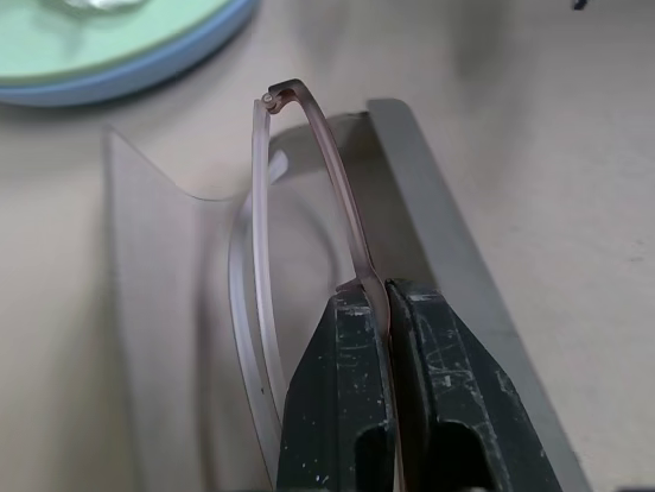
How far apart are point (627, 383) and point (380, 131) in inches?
4.46

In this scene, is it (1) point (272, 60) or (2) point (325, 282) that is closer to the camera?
(2) point (325, 282)

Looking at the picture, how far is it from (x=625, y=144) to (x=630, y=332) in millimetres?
77

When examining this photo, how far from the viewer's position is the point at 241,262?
0.484ft

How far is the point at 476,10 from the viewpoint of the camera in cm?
21.8

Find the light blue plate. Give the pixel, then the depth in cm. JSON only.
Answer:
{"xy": [163, 67], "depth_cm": 18.9}

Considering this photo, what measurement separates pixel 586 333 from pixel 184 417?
12.7 cm

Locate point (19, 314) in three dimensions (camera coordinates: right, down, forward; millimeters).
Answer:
(-113, 25, 169)

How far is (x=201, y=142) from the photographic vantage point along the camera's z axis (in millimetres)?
192

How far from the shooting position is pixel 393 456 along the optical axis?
0.064 m

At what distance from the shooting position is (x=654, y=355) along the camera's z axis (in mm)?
144

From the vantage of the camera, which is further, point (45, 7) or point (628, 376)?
point (45, 7)

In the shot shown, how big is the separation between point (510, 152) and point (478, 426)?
14.5cm

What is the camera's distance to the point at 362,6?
225 millimetres

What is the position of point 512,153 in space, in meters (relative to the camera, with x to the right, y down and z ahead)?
(0.072, -0.036, 0.182)

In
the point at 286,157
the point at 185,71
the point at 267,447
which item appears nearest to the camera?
the point at 267,447

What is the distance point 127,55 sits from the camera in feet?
0.583

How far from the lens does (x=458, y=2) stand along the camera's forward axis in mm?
221
